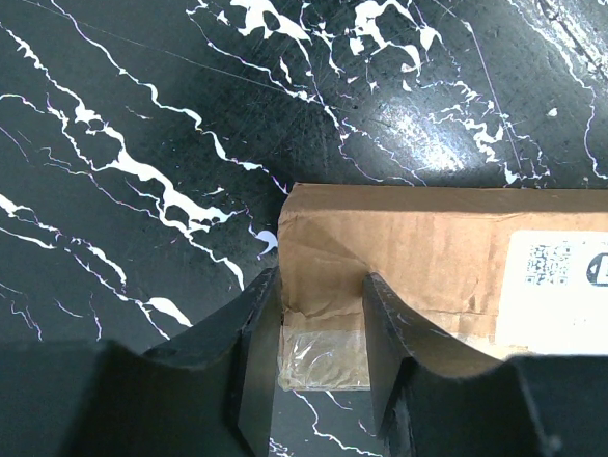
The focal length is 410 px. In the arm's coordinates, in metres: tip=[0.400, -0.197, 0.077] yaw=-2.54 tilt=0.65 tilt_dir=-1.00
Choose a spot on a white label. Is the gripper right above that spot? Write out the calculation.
White label: pixel (581, 292)
Where the gripper would land: (325, 281)
Gap right in the picture: about 0.094 m
Gap up in the picture: about -0.003 m
Picture right, in the arm's axes = (cos(yaw), sin(yaw)) = (cos(-2.54), sin(-2.54)) = (-0.824, -0.566)
Picture up, in the arm's axes = (-sin(yaw), cos(yaw)) = (0.566, -0.824)
Move = gap right * picture right + gap up * picture up = 0.094 * (-0.824, -0.566) + (-0.003) * (0.566, -0.824) = (-0.079, -0.051) m
New position = tip + move = (0.400, -0.197) + (-0.079, -0.051) = (0.321, -0.248) m
Length of the move = sqrt((-0.079)^2 + (-0.051)^2) = 0.094 m
Lined up (within 0.02 m)? 0.094 >= 0.02, so no
